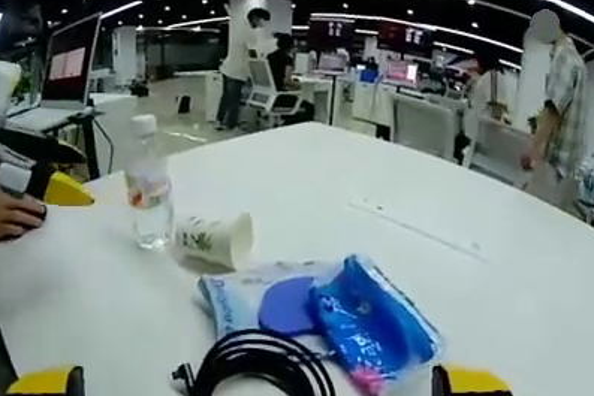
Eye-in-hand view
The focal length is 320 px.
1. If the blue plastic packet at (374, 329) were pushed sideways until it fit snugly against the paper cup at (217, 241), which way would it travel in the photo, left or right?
Left.
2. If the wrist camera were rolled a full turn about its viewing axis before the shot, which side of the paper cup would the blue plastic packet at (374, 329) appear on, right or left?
Right.
